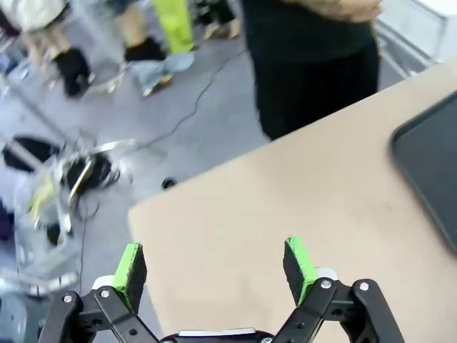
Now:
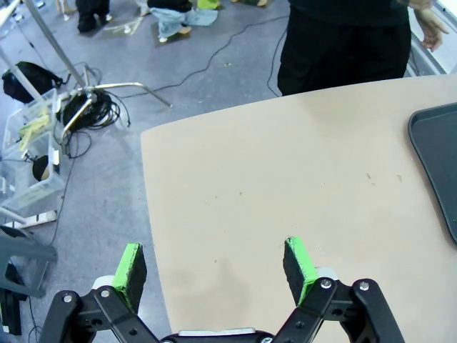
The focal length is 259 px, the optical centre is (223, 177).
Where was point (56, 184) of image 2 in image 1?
[72, 247]
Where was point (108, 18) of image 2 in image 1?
[92, 79]
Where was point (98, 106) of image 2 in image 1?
[98, 167]
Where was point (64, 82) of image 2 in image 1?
[62, 148]
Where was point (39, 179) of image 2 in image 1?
[55, 243]
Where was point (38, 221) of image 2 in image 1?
[61, 284]
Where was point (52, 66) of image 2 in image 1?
[47, 134]
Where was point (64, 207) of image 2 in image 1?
[84, 268]
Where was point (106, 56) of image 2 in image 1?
[97, 117]
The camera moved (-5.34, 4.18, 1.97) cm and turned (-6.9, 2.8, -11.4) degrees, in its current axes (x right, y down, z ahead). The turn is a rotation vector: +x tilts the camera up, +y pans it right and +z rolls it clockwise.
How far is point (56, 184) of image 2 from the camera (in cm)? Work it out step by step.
In image 1: (72, 247)
Lens distortion: too large to triangulate
Depth by eye: about 140.3 cm
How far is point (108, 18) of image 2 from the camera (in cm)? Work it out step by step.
In image 1: (92, 79)
Lens distortion: too large to triangulate
Depth by eye: about 205.6 cm
